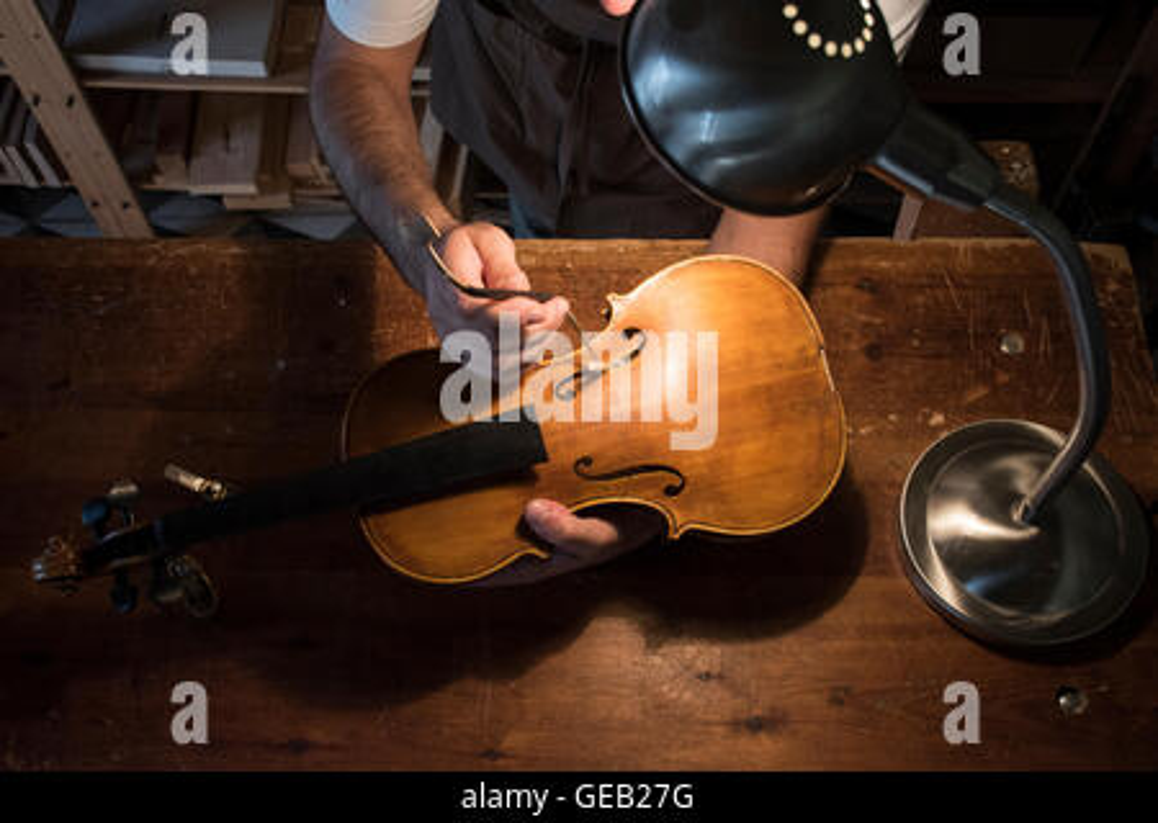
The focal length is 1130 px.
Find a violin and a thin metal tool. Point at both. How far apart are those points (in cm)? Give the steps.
Violin: pixel (544, 441), depth ≈ 81.4 cm
Thin metal tool: pixel (497, 291), depth ≈ 81.6 cm
Gap across the image ≈ 11.2 cm
Depth gap = 81.6 − 81.4 = 0.2 cm
Distance = √(gap across the image² + depth gap²) = √(11.2² + 0.2²) = 11.2 cm
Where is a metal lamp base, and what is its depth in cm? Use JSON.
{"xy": [1012, 551], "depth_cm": 80.5}
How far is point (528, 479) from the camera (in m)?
0.81
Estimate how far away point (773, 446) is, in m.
0.81
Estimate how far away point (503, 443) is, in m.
0.80
